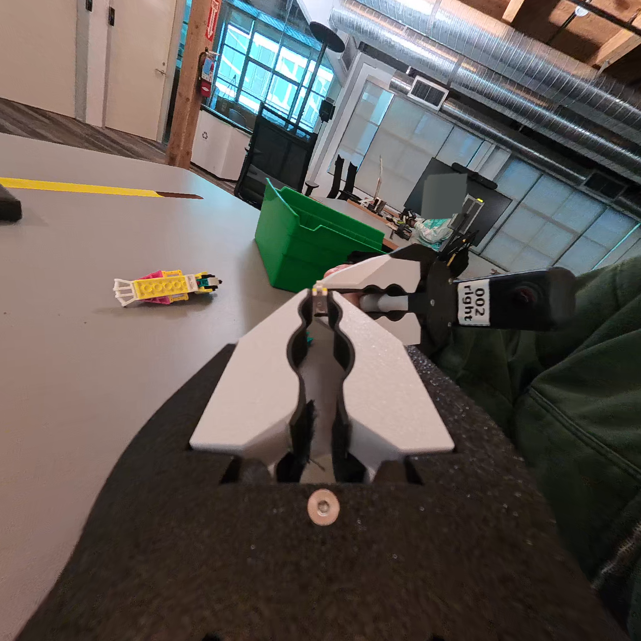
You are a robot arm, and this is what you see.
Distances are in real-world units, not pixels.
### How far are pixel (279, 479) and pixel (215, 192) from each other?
661mm

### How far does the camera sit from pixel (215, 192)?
638mm

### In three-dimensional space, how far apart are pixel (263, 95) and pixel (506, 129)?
4389mm

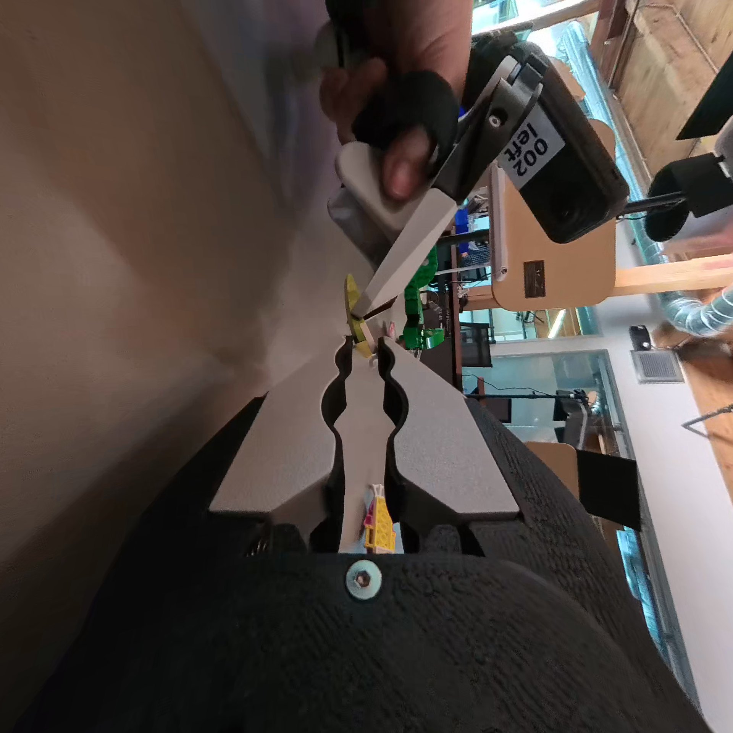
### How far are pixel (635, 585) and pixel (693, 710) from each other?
4763mm

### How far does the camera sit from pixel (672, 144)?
3847mm

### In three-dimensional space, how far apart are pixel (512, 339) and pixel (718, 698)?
3564mm

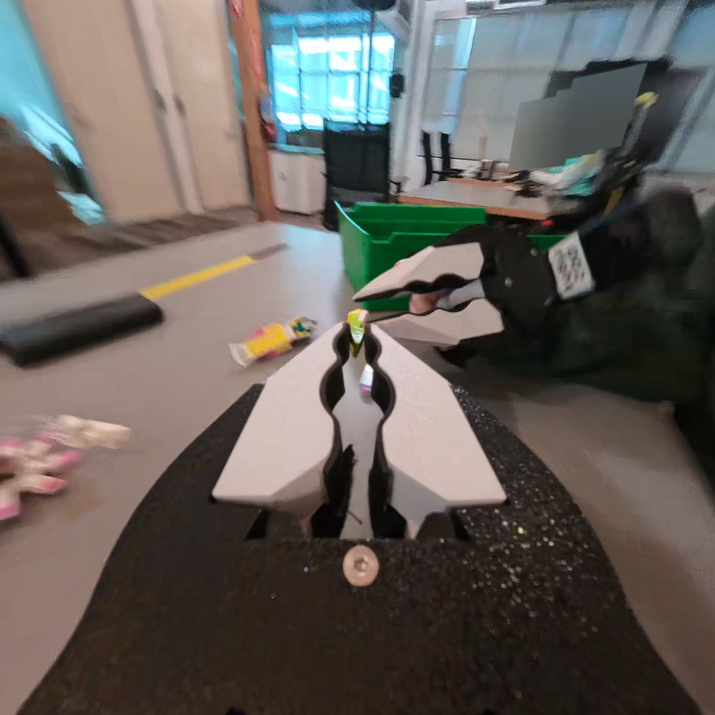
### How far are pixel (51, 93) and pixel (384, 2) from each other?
3026mm

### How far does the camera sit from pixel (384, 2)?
2570mm

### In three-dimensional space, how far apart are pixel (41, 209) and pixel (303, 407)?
4243mm

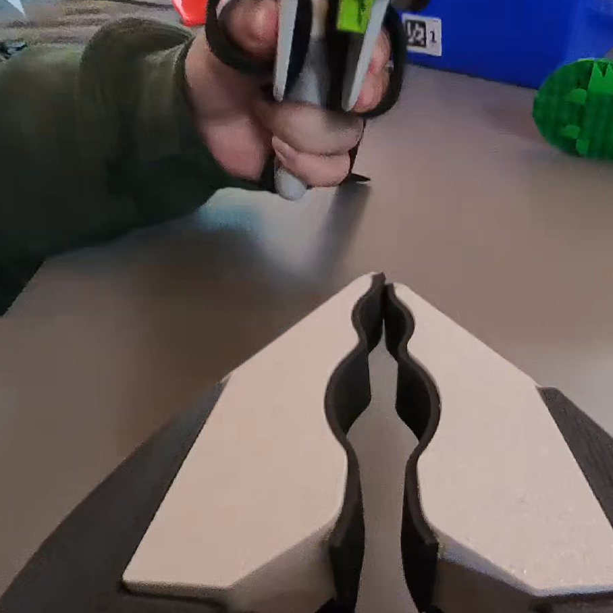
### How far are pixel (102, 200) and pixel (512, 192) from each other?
240mm

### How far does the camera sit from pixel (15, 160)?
315mm

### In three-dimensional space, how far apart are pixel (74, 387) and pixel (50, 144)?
134mm

